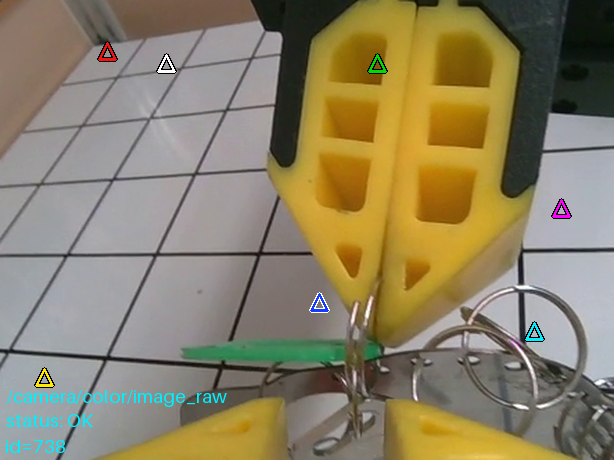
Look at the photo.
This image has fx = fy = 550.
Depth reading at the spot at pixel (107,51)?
Around 80.2 cm.
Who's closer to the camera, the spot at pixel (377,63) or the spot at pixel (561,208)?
The spot at pixel (377,63) is the nearer one.
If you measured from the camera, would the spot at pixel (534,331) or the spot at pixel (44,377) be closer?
The closer one is the spot at pixel (534,331).
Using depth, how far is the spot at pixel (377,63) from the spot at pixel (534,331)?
roughly 27.4 cm
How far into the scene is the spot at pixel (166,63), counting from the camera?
Close to 72.0 cm.
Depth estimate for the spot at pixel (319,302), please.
Roughly 39.7 cm from the viewpoint.
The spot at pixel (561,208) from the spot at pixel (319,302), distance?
Roughly 18.7 cm in a straight line.
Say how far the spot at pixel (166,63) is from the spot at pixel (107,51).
Best guess: 14.0 cm.
